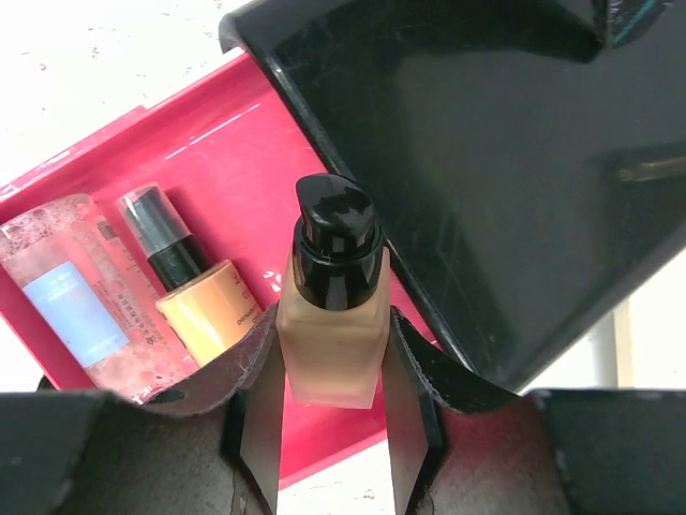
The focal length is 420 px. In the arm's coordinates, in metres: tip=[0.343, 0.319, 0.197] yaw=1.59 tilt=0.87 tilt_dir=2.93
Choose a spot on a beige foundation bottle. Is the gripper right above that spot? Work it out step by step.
Beige foundation bottle: at (332, 322)
Spot straight below the gripper: (335, 317)
Error right in the picture ~ -0.010 m
Error up in the picture ~ 0.003 m
Picture right, in the arm's axes = (cos(yaw), sin(yaw)) = (cos(1.59), sin(1.59)) = (-0.019, 1.000)
Picture up, in the arm's axes = (-sin(yaw), cos(yaw)) = (-1.000, -0.019)
Move = error right * picture right + error up * picture up = -0.010 * (-0.019, 1.000) + 0.003 * (-1.000, -0.019) = (-0.003, -0.010) m
New position = tip + move = (0.343, 0.319) + (-0.003, -0.010) = (0.340, 0.309) m
Length of the move = sqrt((-0.003)**2 + (-0.010)**2) = 0.010 m
Lined up (within 0.02 m)? 0.010 < 0.02, so yes
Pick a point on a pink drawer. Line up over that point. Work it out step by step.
Pink drawer: at (214, 150)
Spot straight below the gripper: (335, 317)
Error right in the picture ~ -0.042 m
Error up in the picture ~ 0.069 m
Picture right, in the arm's axes = (cos(yaw), sin(yaw)) = (cos(1.59), sin(1.59)) = (-0.019, 1.000)
Picture up, in the arm's axes = (-sin(yaw), cos(yaw)) = (-1.000, -0.019)
Move = error right * picture right + error up * picture up = -0.042 * (-0.019, 1.000) + 0.069 * (-1.000, -0.019) = (-0.068, -0.043) m
New position = tip + move = (0.343, 0.319) + (-0.068, -0.043) = (0.275, 0.276) m
Length of the move = sqrt((-0.068)**2 + (-0.043)**2) = 0.080 m
Lined up before moving (within 0.02 m)? 0.080 >= 0.02, so no
